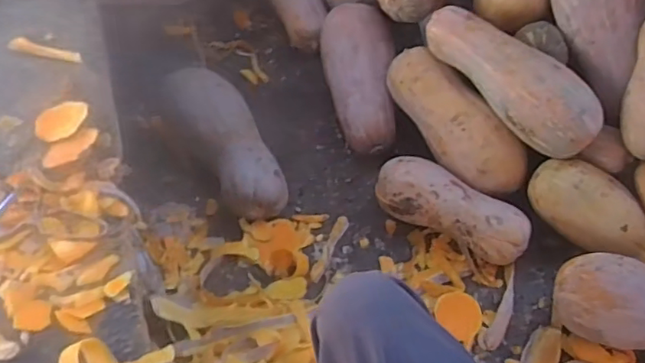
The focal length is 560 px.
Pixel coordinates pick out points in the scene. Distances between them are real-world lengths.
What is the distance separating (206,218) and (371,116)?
0.388m

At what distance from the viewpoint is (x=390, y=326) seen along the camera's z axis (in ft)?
1.715

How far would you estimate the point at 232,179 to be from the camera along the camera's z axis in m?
1.075

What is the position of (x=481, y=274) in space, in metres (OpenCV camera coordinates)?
(0.302, 0.177, 1.031)

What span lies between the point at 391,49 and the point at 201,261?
609 millimetres

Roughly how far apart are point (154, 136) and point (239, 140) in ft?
0.787

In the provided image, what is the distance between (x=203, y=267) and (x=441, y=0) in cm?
73.5

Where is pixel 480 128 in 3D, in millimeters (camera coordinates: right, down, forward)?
(296, -101, 1030)

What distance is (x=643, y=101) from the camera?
92.8cm

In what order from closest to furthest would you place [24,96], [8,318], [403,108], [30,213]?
[8,318]
[30,213]
[24,96]
[403,108]

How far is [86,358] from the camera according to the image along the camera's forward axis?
0.668 meters

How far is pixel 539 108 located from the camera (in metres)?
0.937

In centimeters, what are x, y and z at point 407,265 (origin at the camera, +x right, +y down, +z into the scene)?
(16.2, 16.0, 105.2)

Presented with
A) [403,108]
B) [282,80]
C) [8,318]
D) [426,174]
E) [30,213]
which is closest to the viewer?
[8,318]

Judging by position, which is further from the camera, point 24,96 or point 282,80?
point 282,80

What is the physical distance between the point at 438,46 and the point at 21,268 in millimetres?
754

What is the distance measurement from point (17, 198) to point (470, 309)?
2.342 ft

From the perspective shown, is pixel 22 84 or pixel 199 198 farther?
pixel 199 198

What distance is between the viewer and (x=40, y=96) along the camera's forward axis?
933 millimetres

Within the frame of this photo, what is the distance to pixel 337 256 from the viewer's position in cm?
108.0

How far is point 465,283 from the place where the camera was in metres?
1.027

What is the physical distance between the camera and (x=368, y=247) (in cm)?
108.7

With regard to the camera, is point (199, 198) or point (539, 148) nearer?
point (539, 148)
